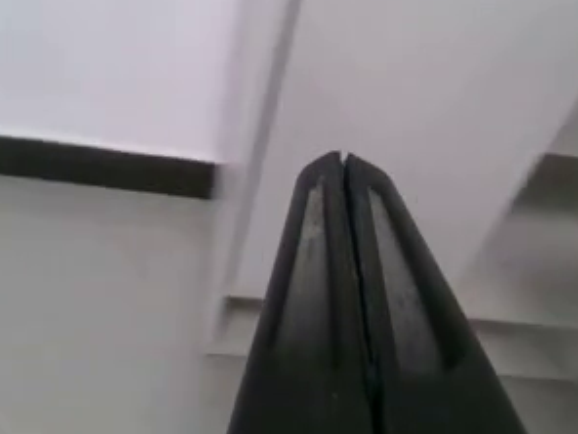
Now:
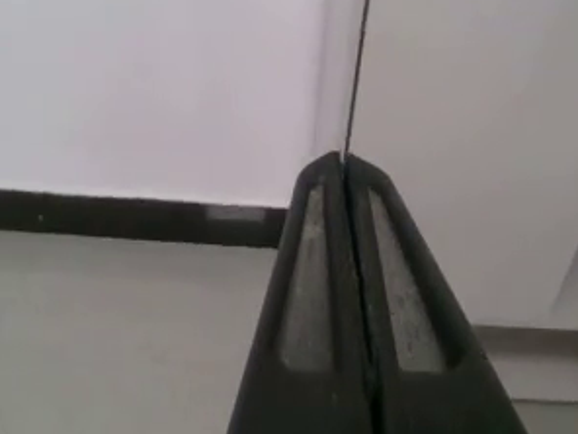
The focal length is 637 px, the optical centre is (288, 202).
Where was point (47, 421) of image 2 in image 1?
out of view
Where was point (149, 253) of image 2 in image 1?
[45, 197]
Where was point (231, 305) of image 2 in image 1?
[130, 261]
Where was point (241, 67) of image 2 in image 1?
[152, 16]
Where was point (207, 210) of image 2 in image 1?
[110, 156]
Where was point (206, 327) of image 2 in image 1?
[103, 283]
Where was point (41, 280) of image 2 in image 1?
out of view
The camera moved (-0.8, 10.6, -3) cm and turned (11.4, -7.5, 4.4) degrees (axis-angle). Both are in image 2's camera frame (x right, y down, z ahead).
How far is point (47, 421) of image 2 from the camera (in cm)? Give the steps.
Same point in image 1: out of view, so can't triangulate
Depth ~ 66.6 cm
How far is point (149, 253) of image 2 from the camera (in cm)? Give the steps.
Same point in image 1: (45, 197)
Lens distortion: small
With the camera's turn undone = (45, 197) rotated by (-11.4, 7.5, -4.4) degrees = (138, 338)
Disparity in y = 338 - 253 = 85 px
Pixels from centre = 338 - 202 = 136 px
Depth = (focal length * move down - pixels from centre * move ahead) / disparity = (637 * 10.6 - 136 * (-3)) / 85 = (6752.2 - (-408)) / 85 = 7160.2 / 85 = 84.2 cm
